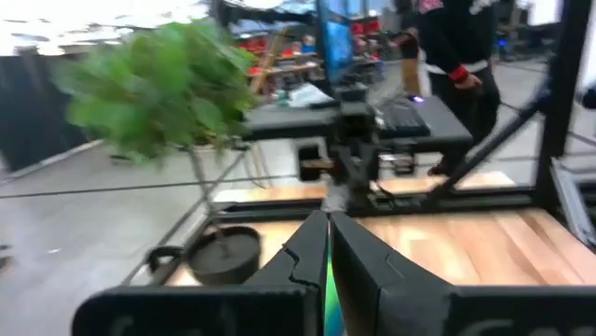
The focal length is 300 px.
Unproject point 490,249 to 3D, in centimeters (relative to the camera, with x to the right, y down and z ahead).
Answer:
(34.0, 14.1, 53.5)

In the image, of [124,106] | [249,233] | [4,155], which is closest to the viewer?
[124,106]

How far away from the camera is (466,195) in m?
0.685

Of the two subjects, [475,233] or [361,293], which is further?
[475,233]

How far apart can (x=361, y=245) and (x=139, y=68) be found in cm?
37.1

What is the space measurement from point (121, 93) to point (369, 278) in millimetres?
380

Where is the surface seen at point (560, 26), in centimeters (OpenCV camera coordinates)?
(45.7, -25.4, 52.6)

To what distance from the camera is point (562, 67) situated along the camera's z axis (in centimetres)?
55.0

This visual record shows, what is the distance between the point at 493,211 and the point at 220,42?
0.636 m

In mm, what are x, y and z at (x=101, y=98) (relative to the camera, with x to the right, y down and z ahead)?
(-232, -85, 349)

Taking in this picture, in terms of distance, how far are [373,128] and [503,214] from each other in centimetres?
34.4

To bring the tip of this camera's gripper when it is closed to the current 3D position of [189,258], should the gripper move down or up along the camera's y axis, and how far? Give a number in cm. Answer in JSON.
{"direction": "down", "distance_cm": 12.2}

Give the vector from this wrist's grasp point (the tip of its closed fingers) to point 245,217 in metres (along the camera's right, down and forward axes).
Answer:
(-0.144, 0.092, 0.622)

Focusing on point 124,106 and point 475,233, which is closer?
point 124,106

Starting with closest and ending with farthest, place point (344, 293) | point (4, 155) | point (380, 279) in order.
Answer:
point (380, 279) → point (344, 293) → point (4, 155)

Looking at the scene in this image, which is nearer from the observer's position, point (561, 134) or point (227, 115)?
point (227, 115)

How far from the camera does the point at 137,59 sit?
1.156ft

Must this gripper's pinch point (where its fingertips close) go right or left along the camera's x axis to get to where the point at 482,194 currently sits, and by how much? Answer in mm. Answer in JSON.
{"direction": "right", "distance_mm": 403}

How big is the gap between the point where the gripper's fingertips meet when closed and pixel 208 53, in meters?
0.339

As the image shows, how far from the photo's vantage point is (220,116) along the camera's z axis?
0.387 metres

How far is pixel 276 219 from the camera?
0.725 meters

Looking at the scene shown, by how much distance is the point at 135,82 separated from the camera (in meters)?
0.349

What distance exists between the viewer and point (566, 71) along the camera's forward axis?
1.809 feet

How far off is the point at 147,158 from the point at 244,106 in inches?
5.73

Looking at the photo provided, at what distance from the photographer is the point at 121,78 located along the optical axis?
1.141ft

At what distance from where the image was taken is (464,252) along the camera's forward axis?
539 mm

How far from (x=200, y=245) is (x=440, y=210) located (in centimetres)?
51.0
